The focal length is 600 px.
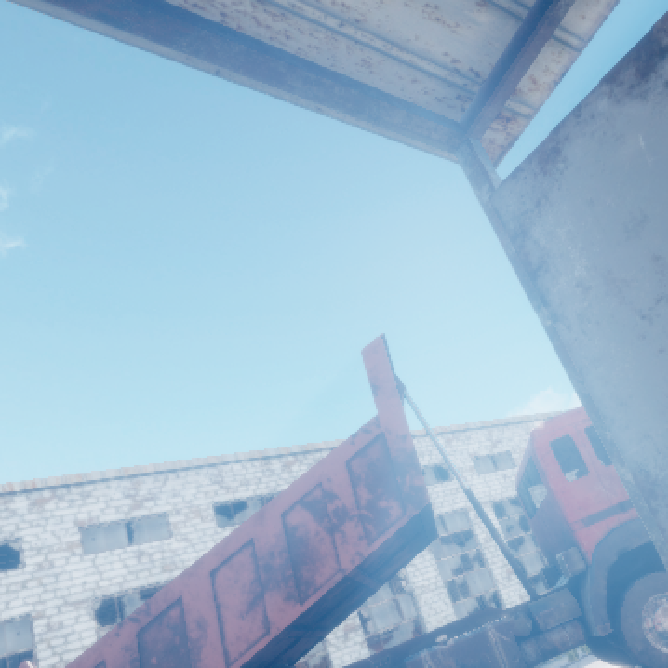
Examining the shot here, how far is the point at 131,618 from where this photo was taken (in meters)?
7.82

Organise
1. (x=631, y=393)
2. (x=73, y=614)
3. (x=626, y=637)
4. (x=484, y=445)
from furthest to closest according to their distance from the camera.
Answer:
1. (x=484, y=445)
2. (x=73, y=614)
3. (x=626, y=637)
4. (x=631, y=393)

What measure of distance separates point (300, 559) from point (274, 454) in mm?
18277

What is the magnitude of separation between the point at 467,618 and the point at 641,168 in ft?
26.3

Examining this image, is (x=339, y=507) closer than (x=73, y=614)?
Yes

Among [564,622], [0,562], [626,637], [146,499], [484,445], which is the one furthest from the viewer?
[484,445]

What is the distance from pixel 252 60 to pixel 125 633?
7893 mm

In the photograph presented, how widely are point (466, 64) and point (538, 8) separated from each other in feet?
0.85

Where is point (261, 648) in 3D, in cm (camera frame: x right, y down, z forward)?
(-89, 397, 730)

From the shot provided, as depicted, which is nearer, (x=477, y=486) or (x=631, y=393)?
(x=631, y=393)

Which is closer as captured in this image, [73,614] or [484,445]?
[73,614]

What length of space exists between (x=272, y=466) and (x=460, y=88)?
2482 cm

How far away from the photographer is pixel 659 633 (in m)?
6.43

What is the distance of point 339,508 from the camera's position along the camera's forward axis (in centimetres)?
792

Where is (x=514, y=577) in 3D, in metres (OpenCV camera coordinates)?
(8.75, 11.87, 26.65)

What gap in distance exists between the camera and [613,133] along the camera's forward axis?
1.01 meters

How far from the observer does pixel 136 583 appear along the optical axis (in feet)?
69.4

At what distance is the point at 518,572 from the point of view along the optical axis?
834cm

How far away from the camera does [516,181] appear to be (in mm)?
1167

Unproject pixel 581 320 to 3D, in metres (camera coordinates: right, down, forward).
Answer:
(0.44, -0.02, 1.02)

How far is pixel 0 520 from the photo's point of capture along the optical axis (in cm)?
2109

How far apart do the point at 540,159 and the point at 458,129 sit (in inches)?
38.3

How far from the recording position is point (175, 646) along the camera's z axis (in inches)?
298
